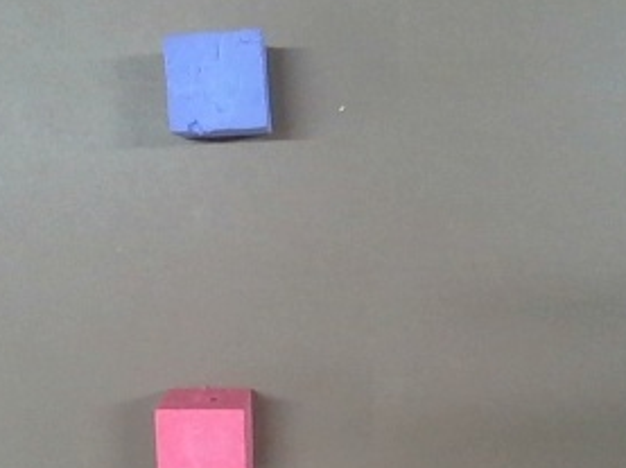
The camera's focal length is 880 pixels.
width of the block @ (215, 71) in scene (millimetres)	62
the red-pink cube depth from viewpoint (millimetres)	585
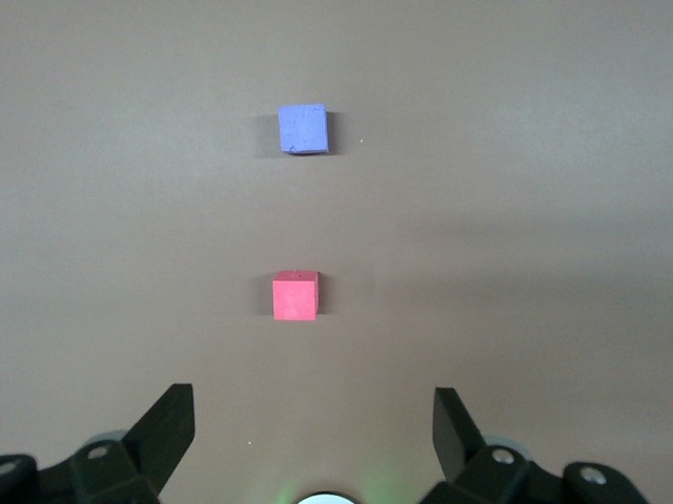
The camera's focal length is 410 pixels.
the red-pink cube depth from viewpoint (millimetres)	582
